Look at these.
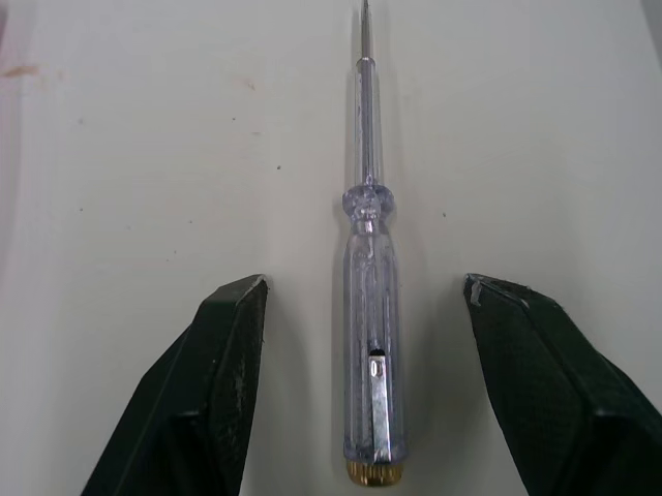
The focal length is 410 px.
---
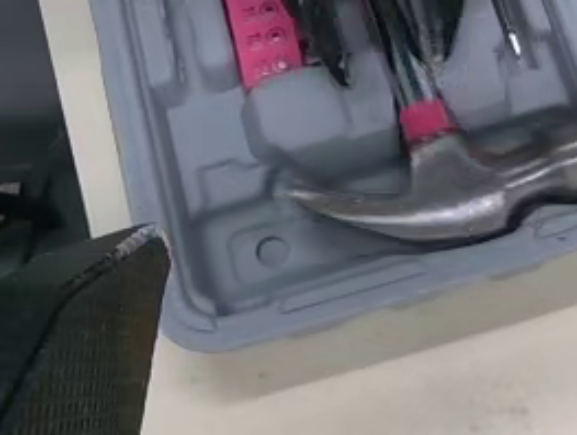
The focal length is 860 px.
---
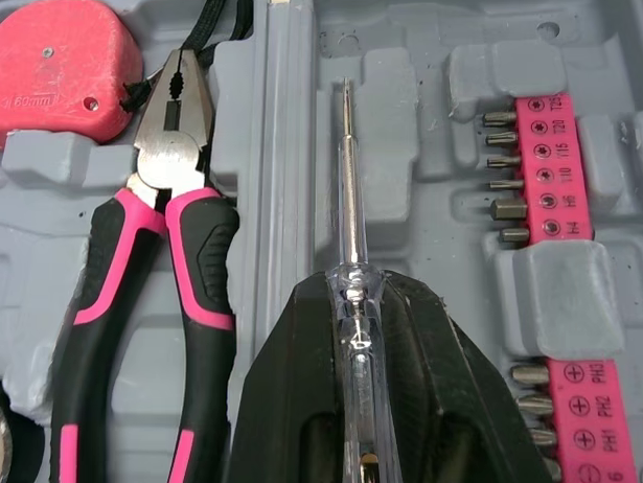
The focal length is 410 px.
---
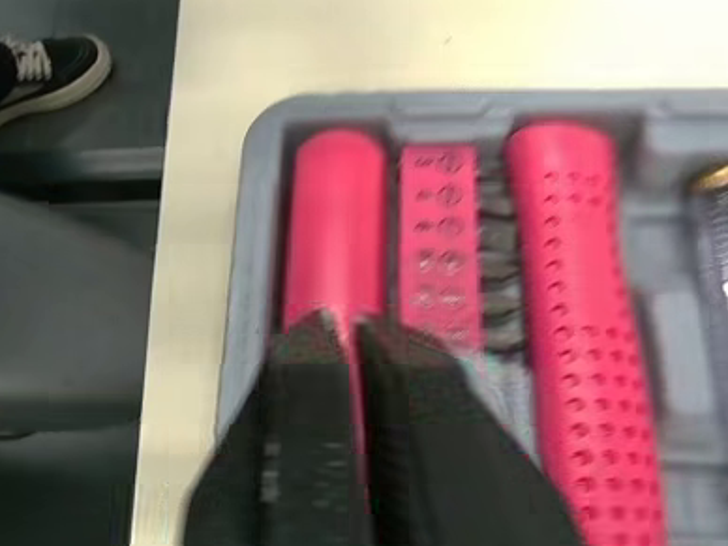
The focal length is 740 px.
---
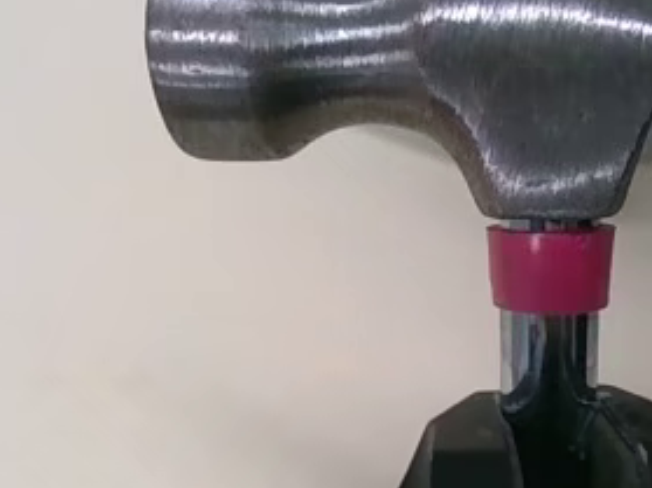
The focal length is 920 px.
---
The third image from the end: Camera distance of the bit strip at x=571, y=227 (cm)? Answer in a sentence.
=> The bit strip at x=571, y=227 is at a depth of 11.3 cm.
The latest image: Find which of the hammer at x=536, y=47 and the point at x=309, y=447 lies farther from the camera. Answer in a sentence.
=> Between the hammer at x=536, y=47 and the point at x=309, y=447, the greater distance from the camera belongs to the point at x=309, y=447.
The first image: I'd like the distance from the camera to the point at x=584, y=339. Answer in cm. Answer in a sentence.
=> Along the camera's viewing axis, the point at x=584, y=339 is 6.7 cm out.
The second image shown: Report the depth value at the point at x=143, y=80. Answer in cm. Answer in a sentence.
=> By my estimate, the point at x=143, y=80 is 22.4 cm from the camera.
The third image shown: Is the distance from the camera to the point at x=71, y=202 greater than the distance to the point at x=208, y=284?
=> Yes.
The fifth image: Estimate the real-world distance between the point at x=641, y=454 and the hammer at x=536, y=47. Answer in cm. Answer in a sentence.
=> As the crow flies, the point at x=641, y=454 to the hammer at x=536, y=47 is 3.8 cm.
